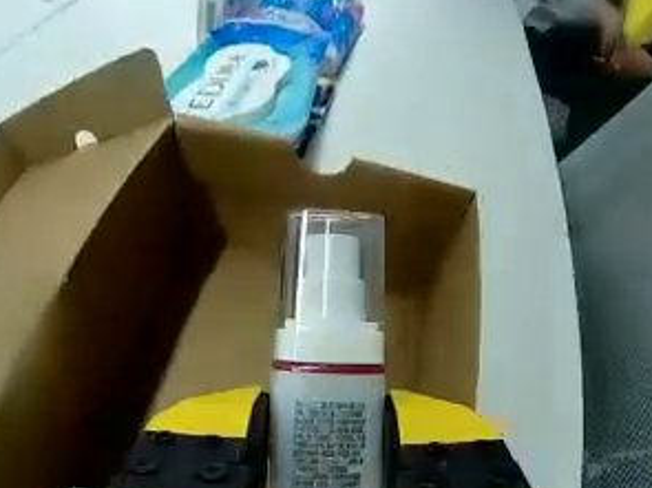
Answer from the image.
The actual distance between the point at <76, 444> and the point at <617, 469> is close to 30.2 cm.
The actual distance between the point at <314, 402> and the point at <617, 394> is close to 26.2 cm.
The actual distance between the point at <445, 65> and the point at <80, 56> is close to 37.7 cm.
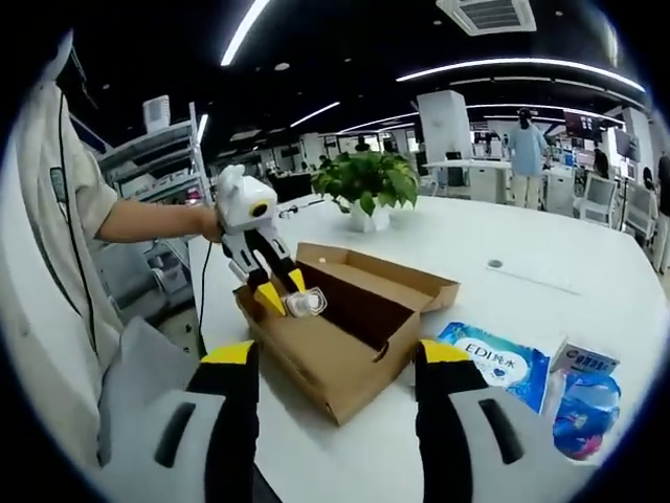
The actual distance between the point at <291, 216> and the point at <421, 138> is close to 548.0 cm.
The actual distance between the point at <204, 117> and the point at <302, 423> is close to 484.6 cm.
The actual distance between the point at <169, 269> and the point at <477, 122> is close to 768.6 cm.
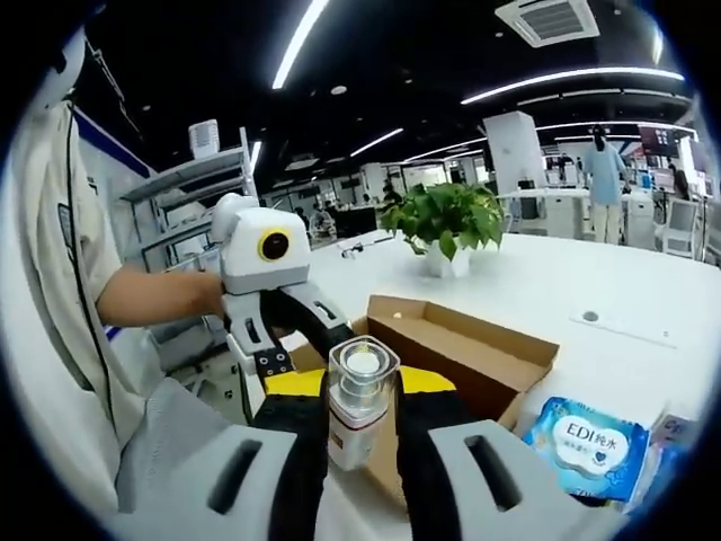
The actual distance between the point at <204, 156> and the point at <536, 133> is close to 703.0 cm.
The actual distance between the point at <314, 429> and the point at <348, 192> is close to 624.3 cm.
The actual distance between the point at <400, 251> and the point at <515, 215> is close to 385.7 cm.
